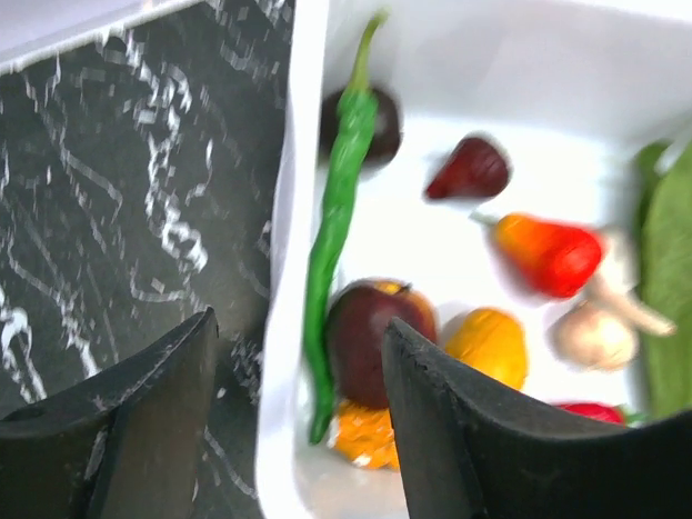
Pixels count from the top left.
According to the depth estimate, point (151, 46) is 365 mm from the camera.
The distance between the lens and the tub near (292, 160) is 226 mm.
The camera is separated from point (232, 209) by 358 mm.
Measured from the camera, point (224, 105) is 370 mm away.
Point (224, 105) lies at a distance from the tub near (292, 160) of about 177 mm.
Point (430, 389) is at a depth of 91 mm.
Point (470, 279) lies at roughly 387 mm from the camera.
